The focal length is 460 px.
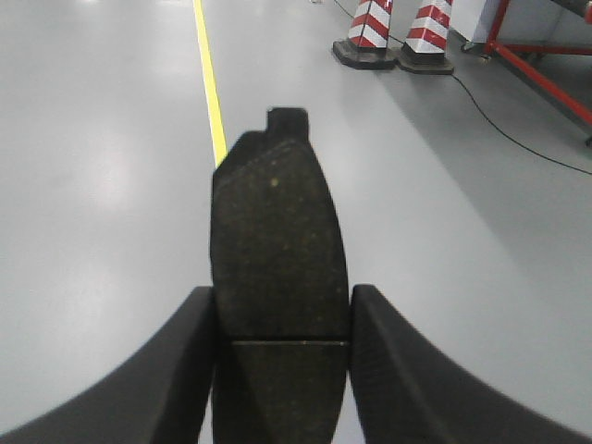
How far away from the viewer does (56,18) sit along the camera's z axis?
290.2cm

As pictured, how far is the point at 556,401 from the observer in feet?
4.070

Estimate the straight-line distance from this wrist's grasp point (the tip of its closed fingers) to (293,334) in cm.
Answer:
4.0

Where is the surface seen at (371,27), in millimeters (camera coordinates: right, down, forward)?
(536, -1072, 2806)

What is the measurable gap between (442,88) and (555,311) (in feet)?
5.410

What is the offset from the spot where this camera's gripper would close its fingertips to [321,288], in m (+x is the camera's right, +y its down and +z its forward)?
(0.012, -0.001, 0.034)

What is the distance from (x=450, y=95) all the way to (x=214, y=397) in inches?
110.14

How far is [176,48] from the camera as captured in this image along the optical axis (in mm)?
2771

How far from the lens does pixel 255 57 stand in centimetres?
280.0

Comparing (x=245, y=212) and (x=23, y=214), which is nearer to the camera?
(x=245, y=212)

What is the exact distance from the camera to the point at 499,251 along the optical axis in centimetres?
168.4

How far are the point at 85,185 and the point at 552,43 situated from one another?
3.215 metres

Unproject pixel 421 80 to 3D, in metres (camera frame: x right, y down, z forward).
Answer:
(0.848, -0.748, 2.821)

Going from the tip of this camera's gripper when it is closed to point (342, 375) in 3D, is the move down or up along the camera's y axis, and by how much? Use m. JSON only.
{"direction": "down", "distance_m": 0.038}

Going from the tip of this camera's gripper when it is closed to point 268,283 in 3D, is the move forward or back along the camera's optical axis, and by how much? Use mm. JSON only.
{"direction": "forward", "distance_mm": 40}

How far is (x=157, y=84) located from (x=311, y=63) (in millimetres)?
972

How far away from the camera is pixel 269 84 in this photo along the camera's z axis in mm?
2540

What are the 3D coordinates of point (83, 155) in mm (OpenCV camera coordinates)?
(-806, -186, 1848)

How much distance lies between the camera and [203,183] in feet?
5.819

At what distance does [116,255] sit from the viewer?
4.815 ft

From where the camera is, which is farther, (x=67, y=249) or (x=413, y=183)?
(x=413, y=183)

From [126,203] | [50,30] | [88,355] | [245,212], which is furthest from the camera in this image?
[50,30]

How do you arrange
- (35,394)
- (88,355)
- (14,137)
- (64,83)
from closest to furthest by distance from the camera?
1. (35,394)
2. (88,355)
3. (14,137)
4. (64,83)

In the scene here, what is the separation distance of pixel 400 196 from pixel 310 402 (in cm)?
179.5

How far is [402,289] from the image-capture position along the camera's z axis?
149.3 centimetres

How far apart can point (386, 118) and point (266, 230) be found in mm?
2330

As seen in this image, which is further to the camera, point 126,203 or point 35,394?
point 126,203
